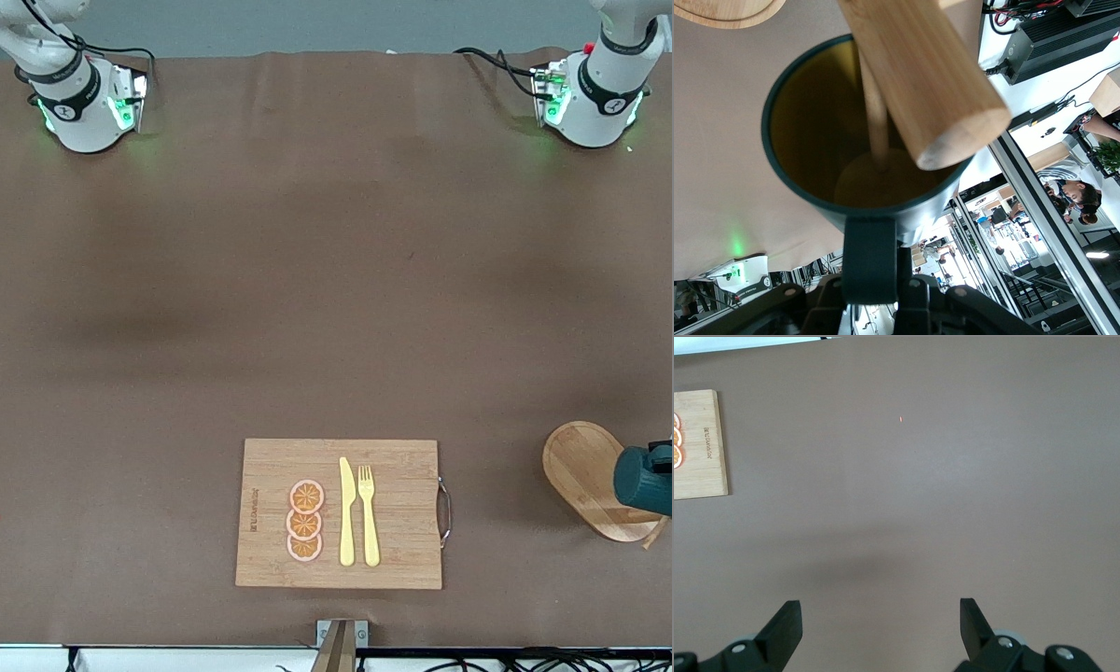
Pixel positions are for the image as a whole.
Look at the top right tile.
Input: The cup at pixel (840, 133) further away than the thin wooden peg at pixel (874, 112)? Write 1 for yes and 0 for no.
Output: 1
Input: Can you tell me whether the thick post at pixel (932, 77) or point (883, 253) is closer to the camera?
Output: the thick post at pixel (932, 77)
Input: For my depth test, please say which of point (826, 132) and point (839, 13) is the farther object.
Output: point (839, 13)
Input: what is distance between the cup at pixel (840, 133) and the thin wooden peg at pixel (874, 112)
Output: 4.6 centimetres
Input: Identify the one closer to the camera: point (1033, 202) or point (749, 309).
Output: point (749, 309)
